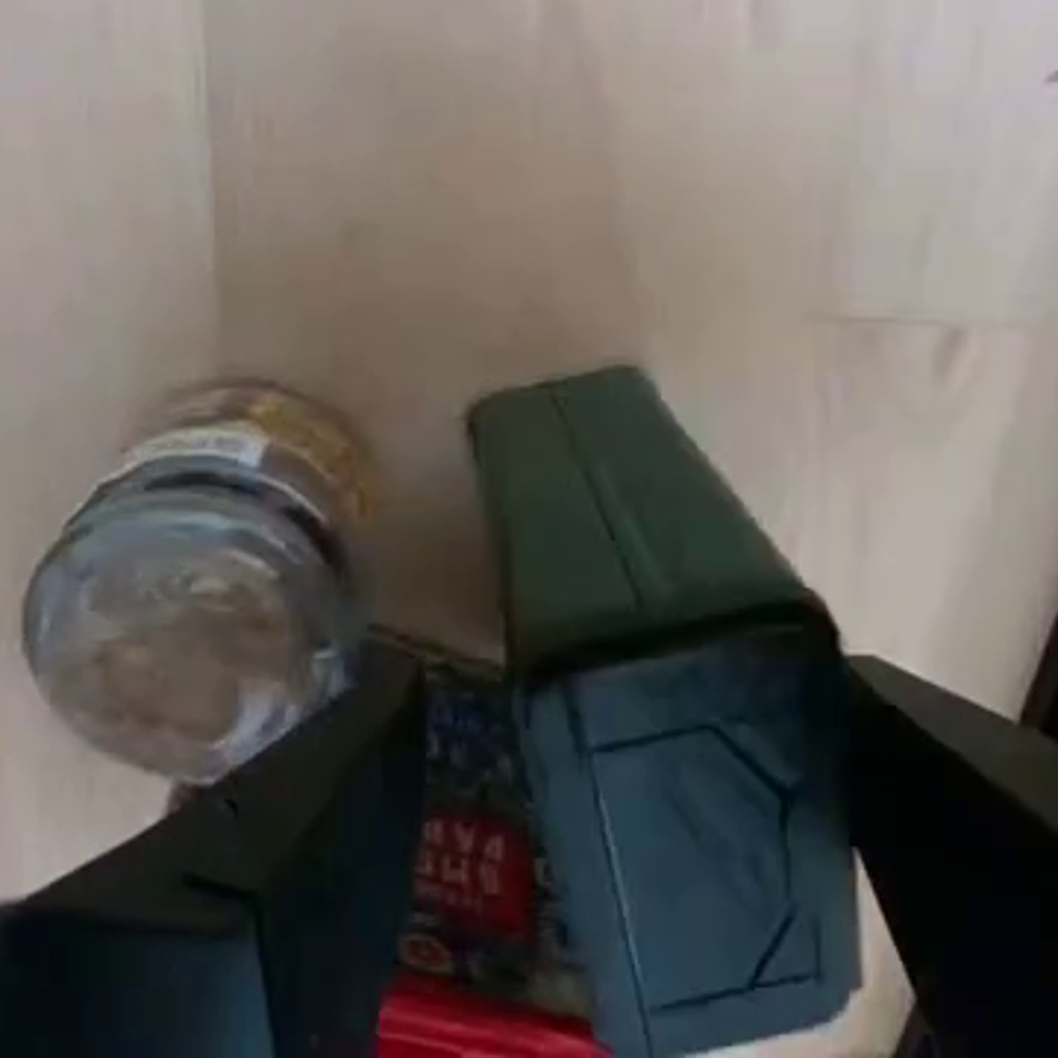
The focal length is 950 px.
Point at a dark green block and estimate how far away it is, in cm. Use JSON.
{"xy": [674, 645], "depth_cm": 8.0}
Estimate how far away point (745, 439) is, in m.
0.163
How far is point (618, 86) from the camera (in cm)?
13.8
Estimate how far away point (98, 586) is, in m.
0.107
